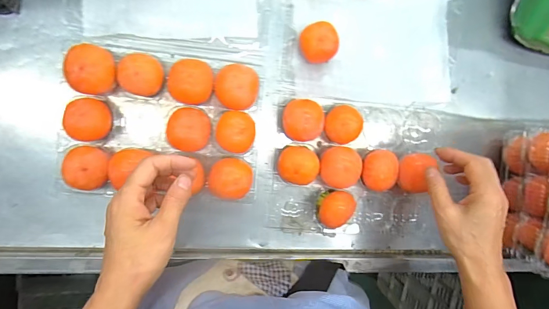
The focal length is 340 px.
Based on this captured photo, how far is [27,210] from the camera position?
0.39 meters

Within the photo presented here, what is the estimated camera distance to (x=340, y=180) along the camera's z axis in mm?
412

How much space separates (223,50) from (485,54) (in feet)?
1.19

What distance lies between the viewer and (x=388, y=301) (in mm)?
1170

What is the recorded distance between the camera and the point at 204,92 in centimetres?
38.6

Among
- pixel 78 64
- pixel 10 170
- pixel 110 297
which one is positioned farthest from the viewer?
pixel 10 170

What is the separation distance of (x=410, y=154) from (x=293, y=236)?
0.18m

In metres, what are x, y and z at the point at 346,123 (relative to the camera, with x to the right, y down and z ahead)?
(0.086, -0.037, 0.409)

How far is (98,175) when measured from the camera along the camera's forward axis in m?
0.36

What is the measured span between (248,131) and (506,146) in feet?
1.18

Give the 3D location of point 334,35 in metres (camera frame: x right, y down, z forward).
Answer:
(0.071, -0.140, 0.401)

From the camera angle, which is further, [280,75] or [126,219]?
[280,75]

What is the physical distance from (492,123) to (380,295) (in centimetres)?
87.3

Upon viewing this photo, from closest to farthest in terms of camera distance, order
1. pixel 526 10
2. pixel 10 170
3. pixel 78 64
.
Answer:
pixel 78 64 → pixel 10 170 → pixel 526 10

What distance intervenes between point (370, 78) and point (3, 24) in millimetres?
433

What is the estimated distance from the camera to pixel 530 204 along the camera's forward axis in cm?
41.8

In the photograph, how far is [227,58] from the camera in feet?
1.31

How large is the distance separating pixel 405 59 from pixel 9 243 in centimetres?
53.3

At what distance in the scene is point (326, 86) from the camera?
414 millimetres

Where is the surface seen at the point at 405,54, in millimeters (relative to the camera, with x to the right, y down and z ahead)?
(173, -131, 446)

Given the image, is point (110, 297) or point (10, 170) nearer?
point (110, 297)

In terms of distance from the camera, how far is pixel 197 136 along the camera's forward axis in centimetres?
38.3

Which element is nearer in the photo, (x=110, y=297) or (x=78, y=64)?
(x=110, y=297)
